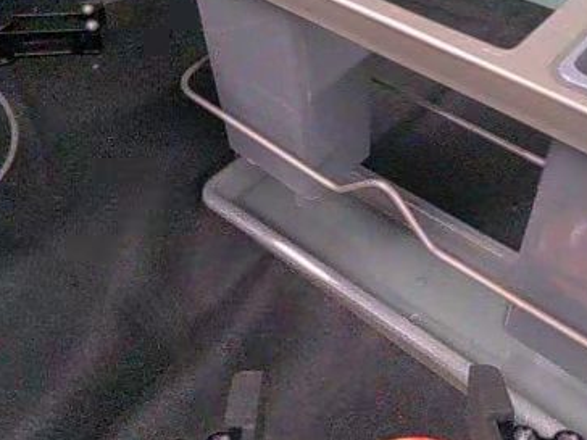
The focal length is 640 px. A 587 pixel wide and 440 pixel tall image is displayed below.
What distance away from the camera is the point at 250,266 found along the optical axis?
1.011ft

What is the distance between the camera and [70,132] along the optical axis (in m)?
0.369

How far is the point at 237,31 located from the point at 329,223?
0.110 m

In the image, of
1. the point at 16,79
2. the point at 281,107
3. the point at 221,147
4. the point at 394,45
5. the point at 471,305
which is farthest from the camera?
the point at 16,79

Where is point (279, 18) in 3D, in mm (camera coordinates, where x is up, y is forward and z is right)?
(70, 215, -5)

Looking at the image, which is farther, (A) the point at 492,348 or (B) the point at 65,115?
(B) the point at 65,115

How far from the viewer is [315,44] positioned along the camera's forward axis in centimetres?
22.0

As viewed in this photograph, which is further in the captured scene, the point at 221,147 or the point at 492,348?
the point at 221,147

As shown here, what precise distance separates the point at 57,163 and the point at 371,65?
196 millimetres

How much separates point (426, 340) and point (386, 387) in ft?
0.083

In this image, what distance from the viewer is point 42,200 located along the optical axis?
33.9 centimetres

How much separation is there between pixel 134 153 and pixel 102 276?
80mm

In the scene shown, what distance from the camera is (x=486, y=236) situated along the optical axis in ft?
0.956

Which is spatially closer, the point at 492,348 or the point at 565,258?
the point at 565,258

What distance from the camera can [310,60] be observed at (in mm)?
225

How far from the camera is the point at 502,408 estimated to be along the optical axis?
14.6 centimetres

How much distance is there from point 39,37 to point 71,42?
0.014 meters

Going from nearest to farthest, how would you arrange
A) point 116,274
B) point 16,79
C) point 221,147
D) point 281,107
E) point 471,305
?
point 281,107 → point 471,305 → point 116,274 → point 221,147 → point 16,79

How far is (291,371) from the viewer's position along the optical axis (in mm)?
275

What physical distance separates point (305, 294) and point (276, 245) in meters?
0.027

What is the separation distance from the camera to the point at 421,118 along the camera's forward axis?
36.4 cm

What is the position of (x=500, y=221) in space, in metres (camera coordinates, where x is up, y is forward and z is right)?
(-0.001, 0.316, 0.104)

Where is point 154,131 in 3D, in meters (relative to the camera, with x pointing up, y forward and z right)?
(0.052, 0.370, -0.081)
